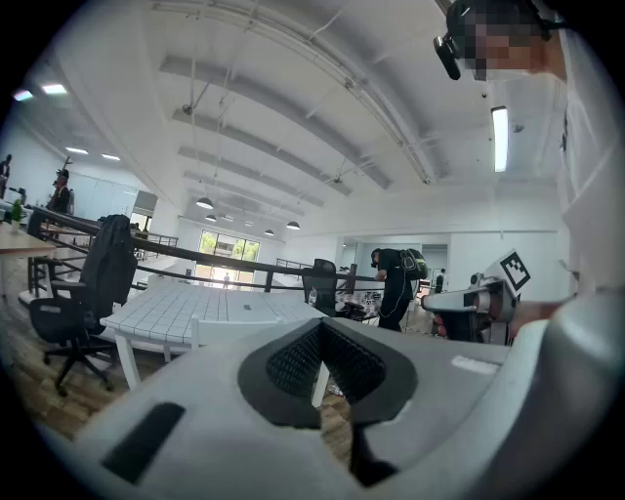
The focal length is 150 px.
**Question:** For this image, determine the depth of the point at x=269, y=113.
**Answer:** 7.5 ft

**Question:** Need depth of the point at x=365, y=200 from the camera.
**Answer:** 15.0 ft

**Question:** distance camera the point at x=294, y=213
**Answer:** 21.4 ft

